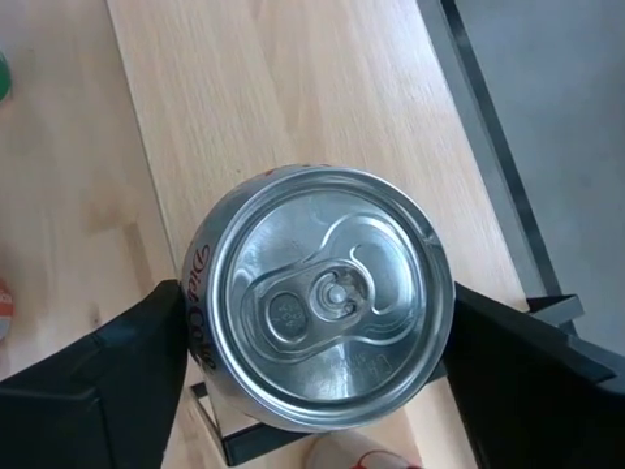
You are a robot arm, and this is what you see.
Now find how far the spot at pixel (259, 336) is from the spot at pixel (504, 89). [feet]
Roughly 6.3 feet in a straight line.
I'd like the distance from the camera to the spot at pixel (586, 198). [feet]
Maybe 5.7 feet.
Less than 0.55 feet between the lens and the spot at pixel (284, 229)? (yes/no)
yes
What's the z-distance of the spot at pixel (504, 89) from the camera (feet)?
5.7 feet, roughly.
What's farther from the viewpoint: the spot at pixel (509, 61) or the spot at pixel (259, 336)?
The spot at pixel (509, 61), by depth.
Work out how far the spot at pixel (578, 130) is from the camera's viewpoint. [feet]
About 6.0 feet.
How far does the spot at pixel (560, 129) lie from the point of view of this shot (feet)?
Approximately 5.9 feet.
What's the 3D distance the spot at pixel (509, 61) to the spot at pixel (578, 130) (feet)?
Best guess: 1.4 feet.
